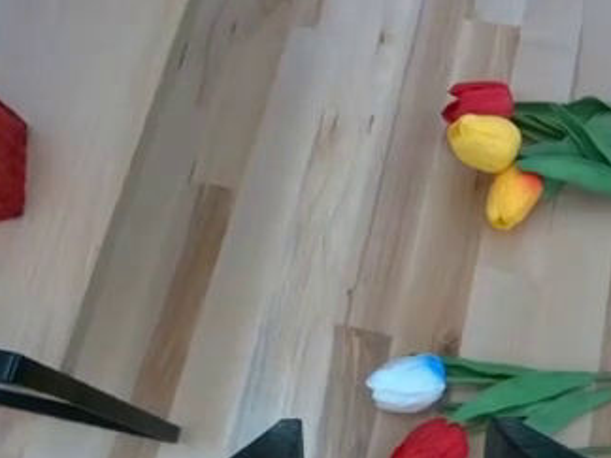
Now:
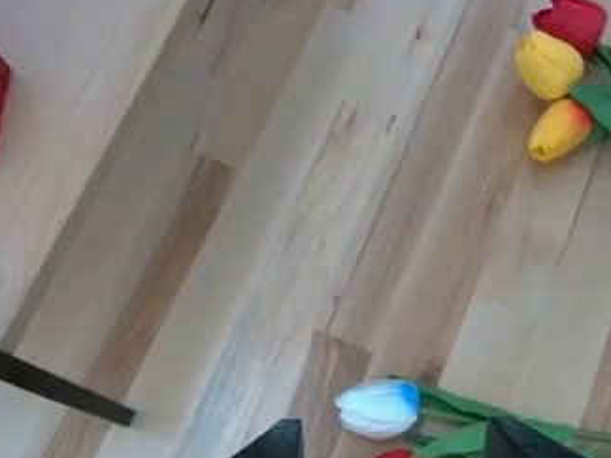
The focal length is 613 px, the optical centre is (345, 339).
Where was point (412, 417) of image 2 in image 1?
[440, 386]
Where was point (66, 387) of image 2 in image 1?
[118, 406]
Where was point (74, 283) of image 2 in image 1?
[103, 319]
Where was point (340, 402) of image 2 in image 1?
[371, 383]
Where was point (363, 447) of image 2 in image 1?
[399, 422]
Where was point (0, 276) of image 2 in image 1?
[50, 306]
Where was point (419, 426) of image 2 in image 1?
[448, 395]
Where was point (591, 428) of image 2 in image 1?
[610, 370]
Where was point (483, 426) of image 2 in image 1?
[508, 384]
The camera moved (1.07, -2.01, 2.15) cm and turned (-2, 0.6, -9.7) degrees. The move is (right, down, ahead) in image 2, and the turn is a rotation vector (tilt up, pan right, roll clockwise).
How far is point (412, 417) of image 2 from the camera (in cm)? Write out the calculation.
Same point in image 1: (440, 386)
Lens distortion: small
Corrected for the turn = (440, 386) rotated by (2, -0.6, 9.7) degrees = (426, 379)
Shift in y = 379 − 417 = -38 px
Pixels from centre = 379 − 339 = 40 px
Depth = (focal length × move down − pixels from centre × move ahead) / shift = (613 × (-2.01) − 40 × 2.15) / (-38) = (-1232.13 − 86) / (-38) = -1318.13 / (-38) = 34.7 cm
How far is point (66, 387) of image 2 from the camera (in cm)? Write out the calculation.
Same point in image 1: (118, 406)
Lens distortion: small
Corrected for the turn = (118, 406) rotated by (2, -0.6, 9.7) degrees = (105, 345)
Shift in y = 345 − 387 = -42 px
Pixels from centre = 345 − 339 = 6 px
Depth = (focal length × move down − pixels from centre × move ahead) / shift = (613 × (-2.01) − 6 × 2.15) / (-42) = (-1232.13 − 12.9) / (-42) = -1245.03 / (-42) = 29.6 cm
